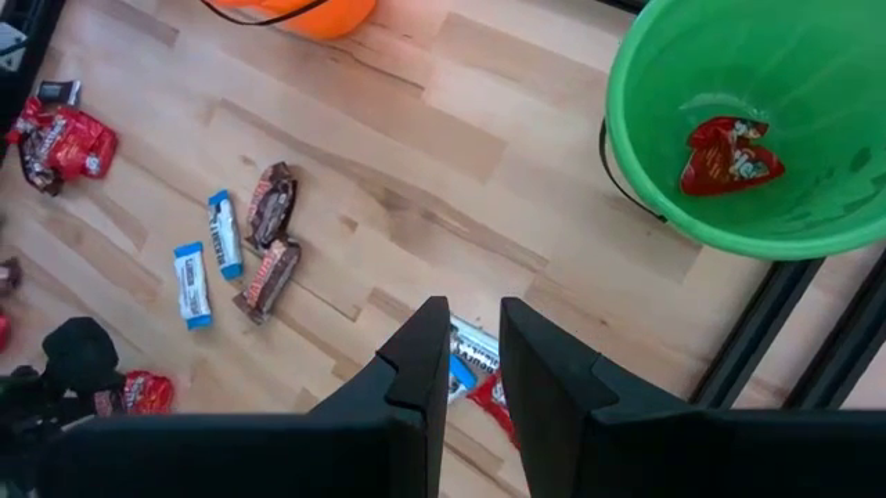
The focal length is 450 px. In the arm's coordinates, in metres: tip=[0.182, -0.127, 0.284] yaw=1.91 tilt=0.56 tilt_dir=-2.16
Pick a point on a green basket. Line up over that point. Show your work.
Green basket: at (770, 61)
Where the gripper would land: (574, 294)
Offset right in the image ≈ 0.136 m
Offset up in the image ≈ 0.162 m
Image right, in the arm's axes = (cos(yaw), sin(yaw)) = (cos(1.91), sin(1.91)) = (-0.333, 0.943)
Image up, in the arm's axes = (-sin(yaw), cos(yaw)) = (-0.943, -0.333)
Move = offset right · image right + offset up · image up = 0.136 · (-0.333, 0.943) + 0.162 · (-0.943, -0.333) = (-0.198, 0.074) m
Target = tip + move = (0.182, -0.127) + (-0.198, 0.074) = (-0.016, -0.053) m
Length of the move = √((-0.198)² + 0.074²) = 0.211 m
Lined up to begin with (within 0.02 m)? 0.211 ≥ 0.02, so no
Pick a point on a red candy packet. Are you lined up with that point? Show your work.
Red candy packet: at (734, 165)
Where the gripper would land: (574, 294)
Offset right in the image ≈ 0.116 m
Offset up in the image ≈ 0.096 m
Image right, in the arm's axes = (cos(yaw), sin(yaw)) = (cos(1.91), sin(1.91)) = (-0.333, 0.943)
Image up, in the arm's axes = (-sin(yaw), cos(yaw)) = (-0.943, -0.333)
Move = offset right · image right + offset up · image up = 0.116 · (-0.333, 0.943) + 0.096 · (-0.943, -0.333) = (-0.129, 0.077) m
Target = tip + move = (0.182, -0.127) + (-0.129, 0.077) = (0.053, -0.050) m
Length of the move = √((-0.129)² + 0.077²) = 0.150 m
Lined up (within 0.02 m)? 0.150 ≥ 0.02, so no
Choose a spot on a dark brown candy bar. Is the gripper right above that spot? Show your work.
Dark brown candy bar: at (256, 298)
Where the gripper would land: (574, 294)
Offset right in the image ≈ -0.308 m
Offset up in the image ≈ -0.008 m
Image right, in the arm's axes = (cos(yaw), sin(yaw)) = (cos(1.91), sin(1.91)) = (-0.333, 0.943)
Image up, in the arm's axes = (-sin(yaw), cos(yaw)) = (-0.943, -0.333)
Move = offset right · image right + offset up · image up = -0.308 · (-0.333, 0.943) + (-0.008) · (-0.943, -0.333) = (0.110, -0.288) m
Target = tip + move = (0.182, -0.127) + (0.110, -0.288) = (0.292, -0.415) m
Length of the move = √(0.110² + (-0.288)²) = 0.308 m
Lined up (within 0.02 m)? 0.308 ≥ 0.02, so no
